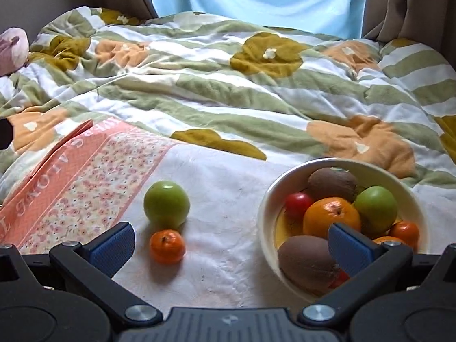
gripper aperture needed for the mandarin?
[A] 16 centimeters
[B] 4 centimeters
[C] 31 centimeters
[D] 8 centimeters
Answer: [B]
